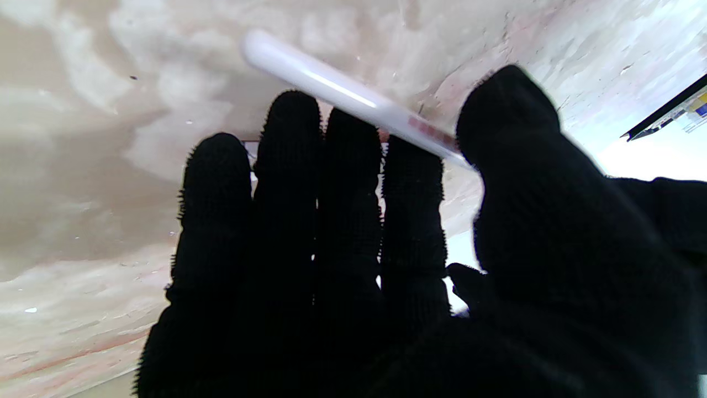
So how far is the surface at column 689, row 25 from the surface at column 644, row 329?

40.0 cm

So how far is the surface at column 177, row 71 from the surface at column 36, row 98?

4.1 cm

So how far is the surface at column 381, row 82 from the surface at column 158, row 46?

9.8 cm

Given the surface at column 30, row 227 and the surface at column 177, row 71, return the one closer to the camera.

the surface at column 177, row 71

